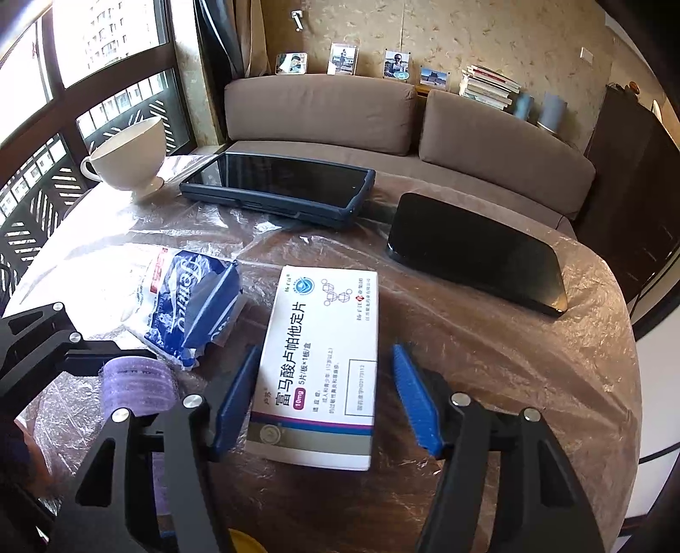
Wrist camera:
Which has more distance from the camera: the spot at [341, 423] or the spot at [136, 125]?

the spot at [136, 125]

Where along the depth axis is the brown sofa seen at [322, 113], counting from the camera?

97.1 cm

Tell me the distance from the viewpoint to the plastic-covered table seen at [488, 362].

11.7 cm

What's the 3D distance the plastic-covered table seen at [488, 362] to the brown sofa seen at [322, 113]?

118.1 cm

